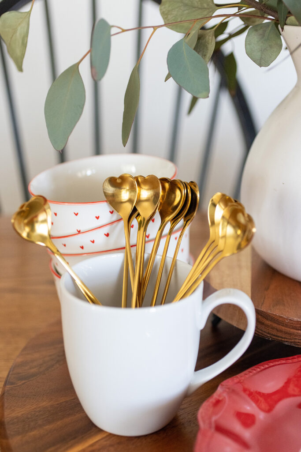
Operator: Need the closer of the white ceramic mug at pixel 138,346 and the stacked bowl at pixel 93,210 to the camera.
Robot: the white ceramic mug
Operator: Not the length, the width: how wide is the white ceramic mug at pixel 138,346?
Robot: 11.4 cm
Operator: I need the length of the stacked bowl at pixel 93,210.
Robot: 11.5 cm
